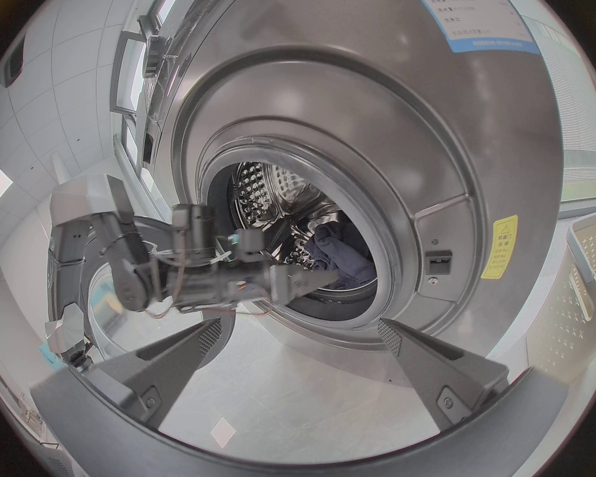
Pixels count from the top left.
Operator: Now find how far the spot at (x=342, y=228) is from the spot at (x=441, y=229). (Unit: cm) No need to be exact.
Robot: 27
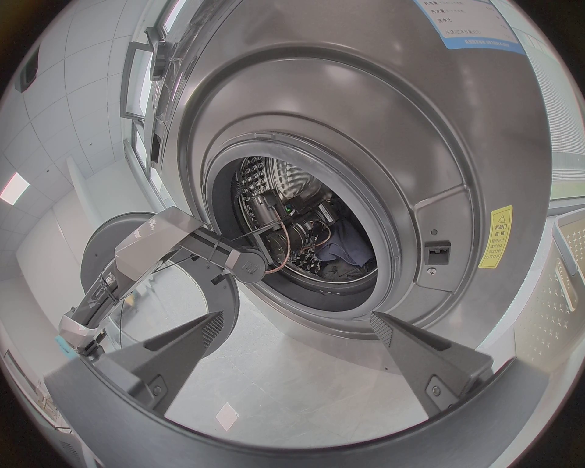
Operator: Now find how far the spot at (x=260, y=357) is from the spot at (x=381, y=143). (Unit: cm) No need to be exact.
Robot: 76
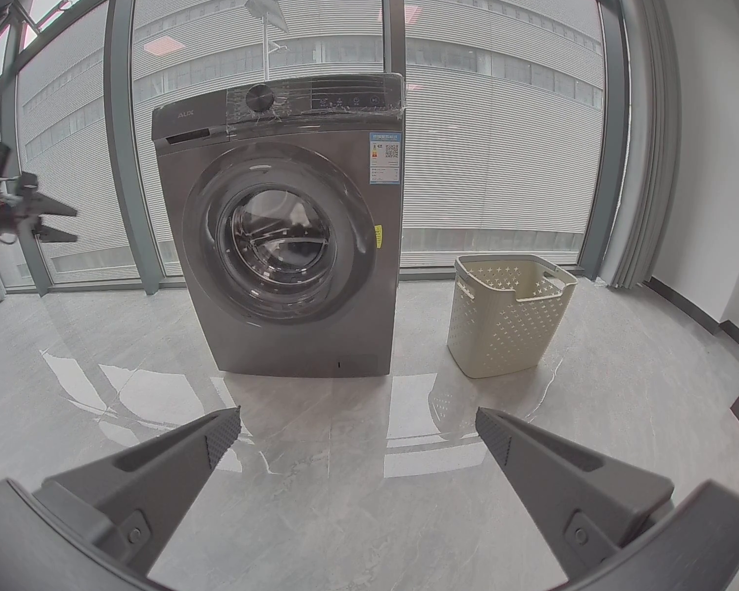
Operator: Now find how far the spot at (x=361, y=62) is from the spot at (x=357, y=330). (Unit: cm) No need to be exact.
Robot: 121
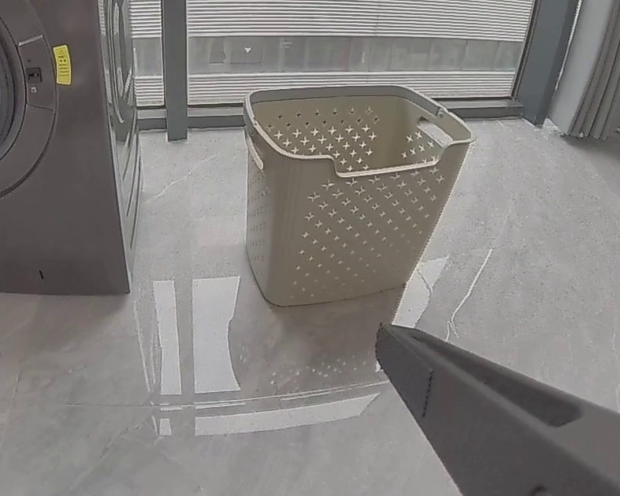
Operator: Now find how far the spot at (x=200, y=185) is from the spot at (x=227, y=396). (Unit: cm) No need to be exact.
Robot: 59
